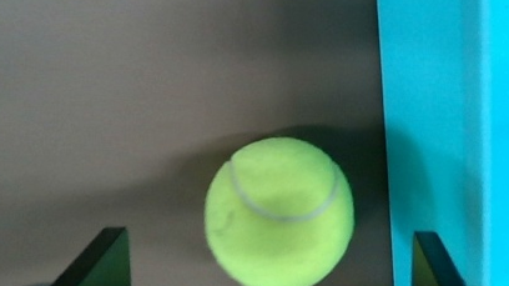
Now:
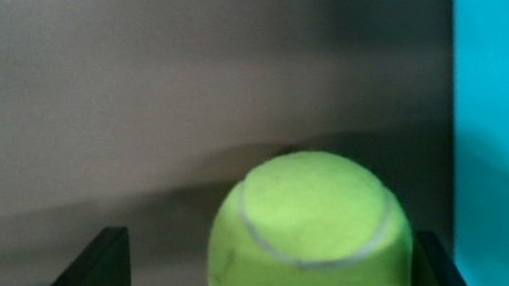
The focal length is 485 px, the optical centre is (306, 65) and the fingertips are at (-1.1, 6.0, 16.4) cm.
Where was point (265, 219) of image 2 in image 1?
[254, 189]
